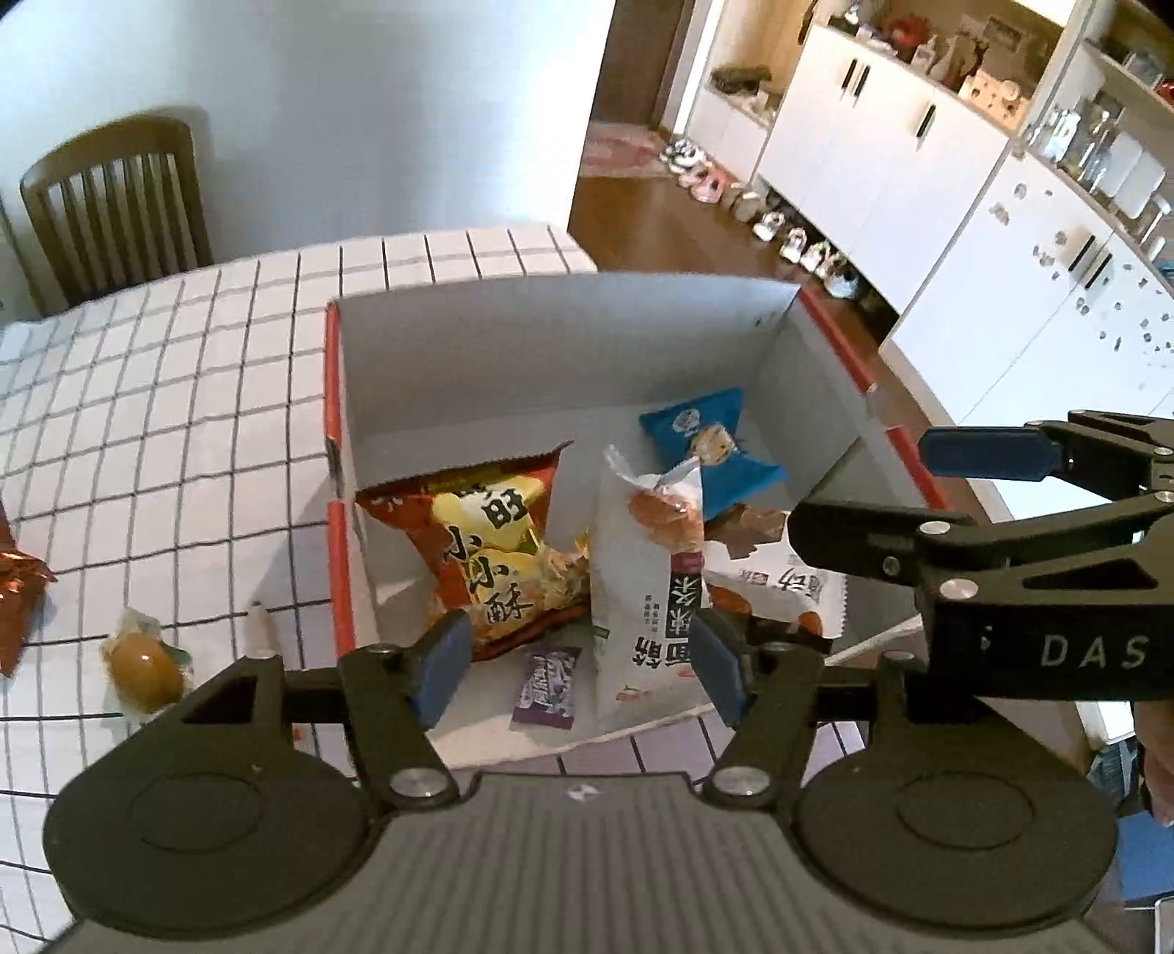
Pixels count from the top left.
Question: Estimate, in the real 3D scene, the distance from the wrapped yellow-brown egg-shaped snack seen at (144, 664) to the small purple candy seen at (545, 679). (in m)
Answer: approximately 0.20 m

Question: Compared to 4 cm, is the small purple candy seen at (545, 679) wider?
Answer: no

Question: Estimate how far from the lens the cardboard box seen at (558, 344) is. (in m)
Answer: approximately 0.30 m

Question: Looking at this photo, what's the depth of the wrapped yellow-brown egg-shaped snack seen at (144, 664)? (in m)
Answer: approximately 0.19 m

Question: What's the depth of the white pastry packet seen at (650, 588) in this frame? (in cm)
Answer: approximately 23 cm

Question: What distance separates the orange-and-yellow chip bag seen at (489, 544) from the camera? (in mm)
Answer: approximately 226 mm

